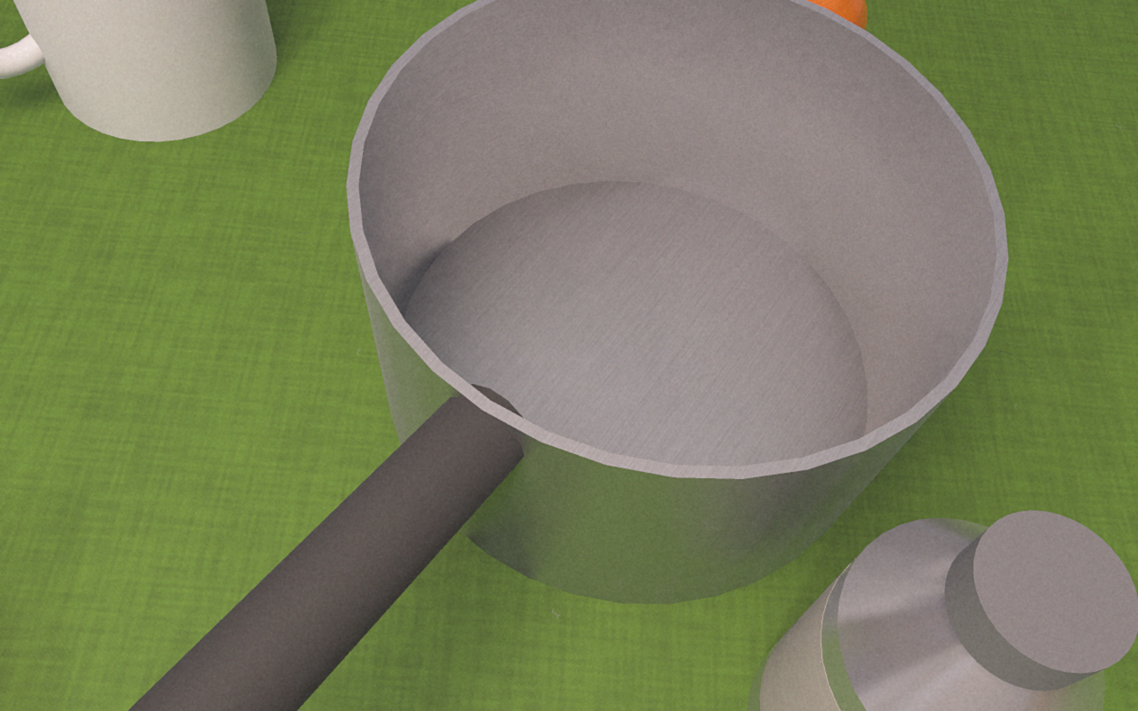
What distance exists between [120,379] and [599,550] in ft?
0.558

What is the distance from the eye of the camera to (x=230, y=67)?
36.3 centimetres

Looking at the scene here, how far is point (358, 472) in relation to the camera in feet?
1.011

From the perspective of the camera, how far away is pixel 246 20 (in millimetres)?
360

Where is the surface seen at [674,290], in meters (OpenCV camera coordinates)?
(0.037, -0.023, 0.349)

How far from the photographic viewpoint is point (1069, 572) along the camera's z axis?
179 mm

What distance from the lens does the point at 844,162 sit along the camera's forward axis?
0.321 metres

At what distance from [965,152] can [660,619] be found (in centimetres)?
15.8

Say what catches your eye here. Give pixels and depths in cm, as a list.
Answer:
- bottle (960, 623): 18.3 cm

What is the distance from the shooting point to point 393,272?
1.011 feet

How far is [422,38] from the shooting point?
0.275m

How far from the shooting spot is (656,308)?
344mm

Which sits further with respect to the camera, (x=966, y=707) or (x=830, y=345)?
(x=830, y=345)

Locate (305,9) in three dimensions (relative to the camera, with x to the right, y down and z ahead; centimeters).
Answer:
(-11.1, -14.6, 41.6)

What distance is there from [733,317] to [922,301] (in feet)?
0.227

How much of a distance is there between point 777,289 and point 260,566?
196 mm

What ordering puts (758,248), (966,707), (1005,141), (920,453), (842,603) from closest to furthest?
(966,707) → (842,603) → (920,453) → (758,248) → (1005,141)

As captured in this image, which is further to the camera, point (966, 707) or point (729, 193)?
point (729, 193)
